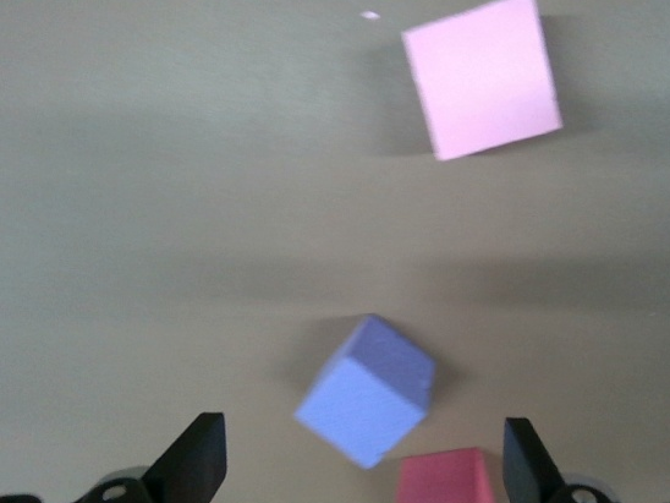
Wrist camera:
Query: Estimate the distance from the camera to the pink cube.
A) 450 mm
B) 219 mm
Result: B)
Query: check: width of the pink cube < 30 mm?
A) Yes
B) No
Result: B)
